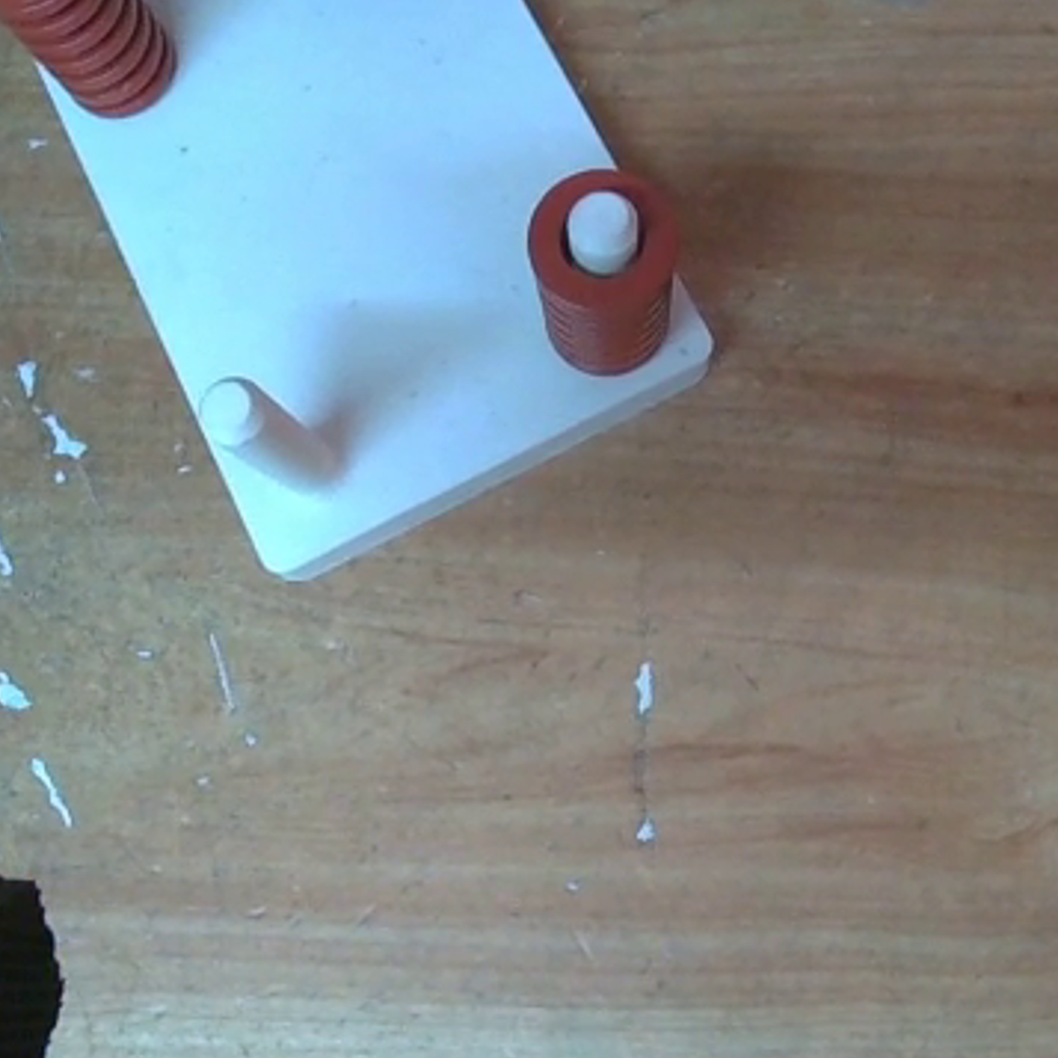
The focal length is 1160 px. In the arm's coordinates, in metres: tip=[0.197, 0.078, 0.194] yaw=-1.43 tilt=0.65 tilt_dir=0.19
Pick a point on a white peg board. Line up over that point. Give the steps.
White peg board: pixel (318, 205)
Going straight down, the gripper lands at: (608, 802)
Gap right in the image ≈ -0.069 m
Gap up in the image ≈ 0.146 m
Image right, in the arm's axes = (cos(yaw), sin(yaw)) = (cos(-1.43), sin(-1.43)) = (0.140, -0.990)
Image up, in the arm's axes = (-sin(yaw), cos(yaw)) = (0.990, 0.140)
Move = gap right · image right + gap up · image up = -0.069 · (0.140, -0.990) + 0.146 · (0.990, 0.140) = (0.135, 0.089) m
Goal = tip + move = (0.197, 0.078) + (0.135, 0.089) = (0.332, 0.167) m
Length of the move = √(0.135² + 0.089²) = 0.162 m
Lined up already (within 0.02 m)? 0.162 ≥ 0.02, so no
